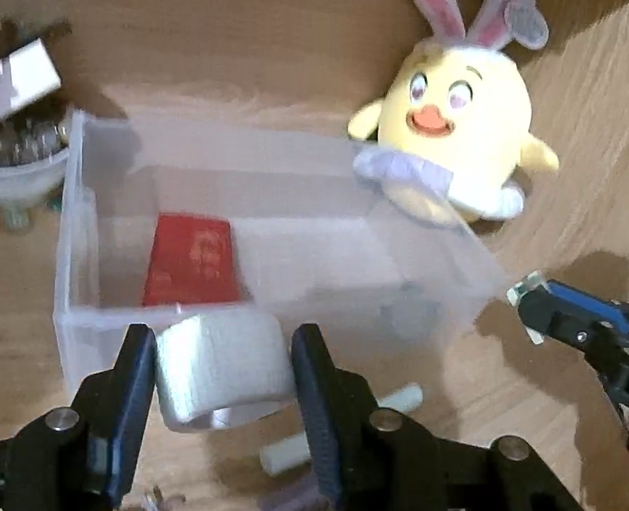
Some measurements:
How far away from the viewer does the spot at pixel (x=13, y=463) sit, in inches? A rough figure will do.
2
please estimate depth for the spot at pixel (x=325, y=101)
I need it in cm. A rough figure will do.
43
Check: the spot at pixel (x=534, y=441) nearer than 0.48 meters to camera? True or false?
true
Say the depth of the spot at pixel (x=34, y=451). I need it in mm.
59
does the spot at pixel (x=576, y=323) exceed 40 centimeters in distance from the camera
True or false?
false
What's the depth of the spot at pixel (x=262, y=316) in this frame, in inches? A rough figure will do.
4
